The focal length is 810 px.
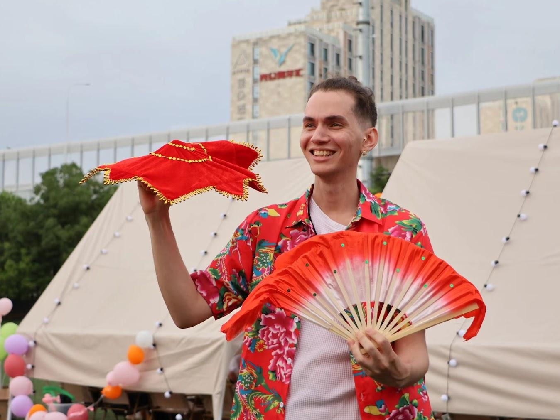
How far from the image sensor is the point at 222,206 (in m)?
9.67

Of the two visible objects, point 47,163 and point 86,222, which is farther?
point 47,163

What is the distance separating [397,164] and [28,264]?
85.1ft

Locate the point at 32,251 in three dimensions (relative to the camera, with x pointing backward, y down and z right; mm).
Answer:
(-31573, 1619, -9646)

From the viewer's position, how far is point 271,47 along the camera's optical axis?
7981 cm

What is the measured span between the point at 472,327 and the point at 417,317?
0.19 metres

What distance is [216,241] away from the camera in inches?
363

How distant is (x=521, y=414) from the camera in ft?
19.1

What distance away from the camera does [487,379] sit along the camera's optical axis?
6.04 m

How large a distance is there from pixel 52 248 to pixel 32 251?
97 centimetres

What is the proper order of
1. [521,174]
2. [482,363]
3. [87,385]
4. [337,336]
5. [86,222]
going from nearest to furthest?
[337,336] → [482,363] → [521,174] → [87,385] → [86,222]

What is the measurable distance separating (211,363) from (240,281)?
235 inches

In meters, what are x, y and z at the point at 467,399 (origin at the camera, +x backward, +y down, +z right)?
(-6.10, 1.43, 1.42)

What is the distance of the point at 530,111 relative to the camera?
3363cm

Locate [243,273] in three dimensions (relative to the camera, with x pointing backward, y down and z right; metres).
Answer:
(-2.24, 0.17, -0.10)

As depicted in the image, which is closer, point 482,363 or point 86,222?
point 482,363

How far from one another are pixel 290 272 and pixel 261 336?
26 centimetres

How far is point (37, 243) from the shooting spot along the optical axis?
3182cm

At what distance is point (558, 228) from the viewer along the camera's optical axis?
22.1 feet

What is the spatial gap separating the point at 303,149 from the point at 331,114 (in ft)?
0.44

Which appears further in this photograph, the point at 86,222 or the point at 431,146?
the point at 86,222

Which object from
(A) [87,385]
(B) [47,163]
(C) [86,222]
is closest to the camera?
(A) [87,385]

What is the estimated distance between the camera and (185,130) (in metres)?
42.8
